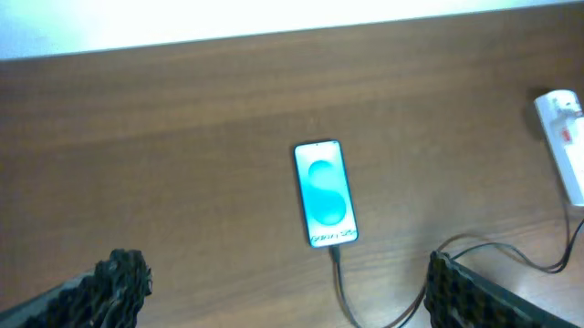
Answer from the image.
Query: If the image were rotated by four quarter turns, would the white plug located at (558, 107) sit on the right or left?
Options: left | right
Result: right
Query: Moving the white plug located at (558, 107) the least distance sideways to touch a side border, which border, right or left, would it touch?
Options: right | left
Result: right
